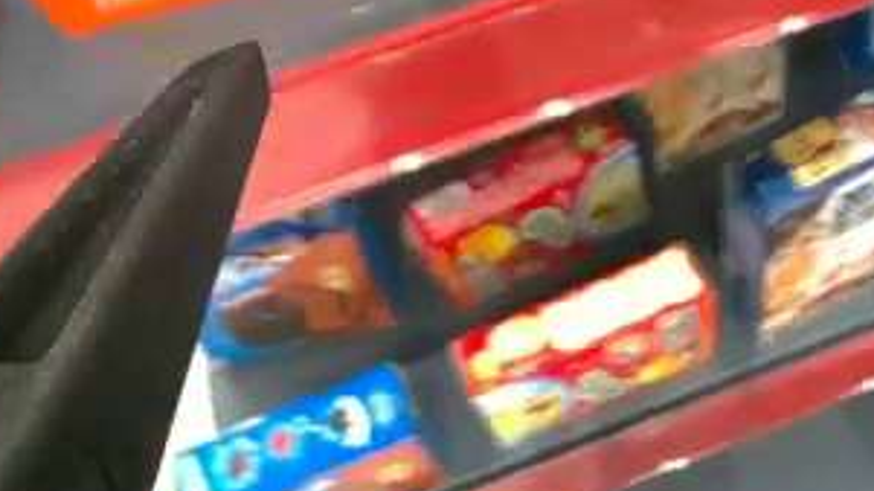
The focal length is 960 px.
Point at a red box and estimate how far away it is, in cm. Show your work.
Position in the image: (622, 332)
Edges: (470, 398), (713, 293)
Size in the image = √((713 - 470)² + (398 - 293)²) = 265 px
True size ≈ 14.9 cm
Depth = focal length × true size / size in the image = 960 × 14.9 / 265 = 54.0 cm
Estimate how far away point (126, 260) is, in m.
0.088
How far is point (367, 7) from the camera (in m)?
0.259
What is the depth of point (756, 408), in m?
0.612
